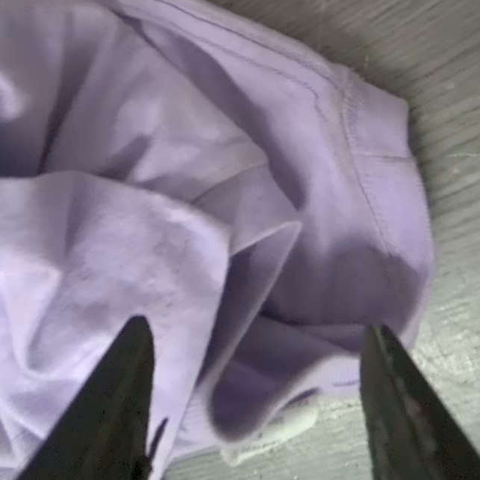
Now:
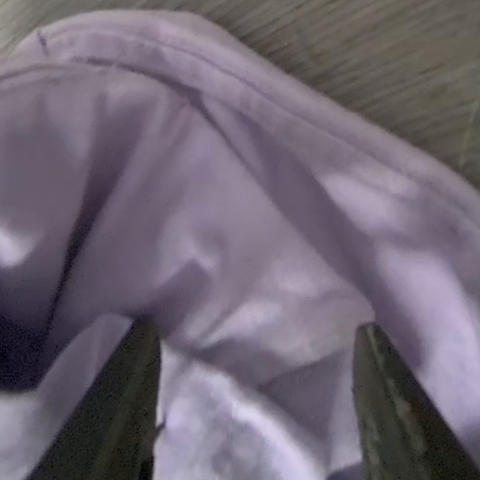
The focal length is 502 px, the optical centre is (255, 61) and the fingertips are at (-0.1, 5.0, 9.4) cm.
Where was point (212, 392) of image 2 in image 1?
[153, 207]
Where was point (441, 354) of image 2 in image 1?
[316, 184]
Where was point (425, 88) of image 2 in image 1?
[293, 0]
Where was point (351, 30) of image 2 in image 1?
out of view
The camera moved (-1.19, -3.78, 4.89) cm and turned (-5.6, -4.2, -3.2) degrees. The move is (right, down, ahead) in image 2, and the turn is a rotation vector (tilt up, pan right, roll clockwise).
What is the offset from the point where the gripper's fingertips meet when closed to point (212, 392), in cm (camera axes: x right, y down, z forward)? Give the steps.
Match in image 1: (153, 207)
Lens distortion: small
With the camera's turn undone = (153, 207) rotated by (5.6, 4.2, 3.2) degrees = (186, 149)
Shift in y = 149 - 392 = -243 px
Pixels from centre = 149 - 61 = 88 px
Depth = (focal length · move down - pixels from centre · move ahead) / shift = (502 · (-3.78) - 88 · 4.89) / (-243) = (-1897.56 - 430.32) / (-243) = -2327.88 / (-243) = 9.6 cm
Right of the camera ≈ -0.8 cm
Down from the camera ≈ 5.9 cm
Offset = (right, down, depth) - fingertips = (-0.8, 5.9, 9.6) - (-0.1, 5.0, 9.4) = (-0.7, 0.9, 0.2) cm
Between the fingers? yes
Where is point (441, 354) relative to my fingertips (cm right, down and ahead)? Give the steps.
Match in image 1: (316, 184)
Lens distortion: small
With the camera's turn undone = (316, 184) rotated by (5.6, 4.2, 3.2) degrees = (347, 138)
Shift in y = 138 - 354 = -216 px
Pixels from centre = 138 - 61 = 77 px
Depth = (focal length · move down - pixels from centre · move ahead) / shift = (502 · (-3.78) - 77 · 4.89) / (-216) = (-1897.56 - 376.53) / (-216) = -2274.09 / (-216) = 10.5 cm
Right of the camera ≈ 4.0 cm
Down from the camera ≈ 5.7 cm
Offset = (right, down, depth) - fingertips = (4.0, 5.7, 10.5) - (-0.1, 5.0, 9.4) = (4.1, 0.7, 1.1) cm
Between the fingers? maybe
